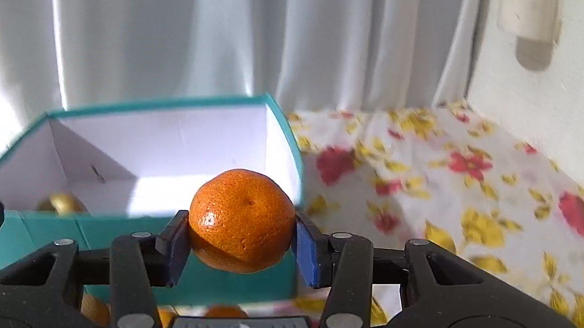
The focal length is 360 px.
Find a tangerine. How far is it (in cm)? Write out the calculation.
Pixel: (241, 218)
Endpoints: (189, 211), (293, 230)
Size in the image = sqrt((293 - 189)**2 + (230 - 211)**2) = 106 px
Actual size ~ 4.0 cm
Depth = focal length * actual size / size in the image = 360 * 4.0 / 106 = 13.6 cm
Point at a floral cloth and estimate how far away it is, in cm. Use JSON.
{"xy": [442, 175], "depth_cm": 42.5}
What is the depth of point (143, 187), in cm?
44.0
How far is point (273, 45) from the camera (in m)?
0.540
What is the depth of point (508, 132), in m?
0.487
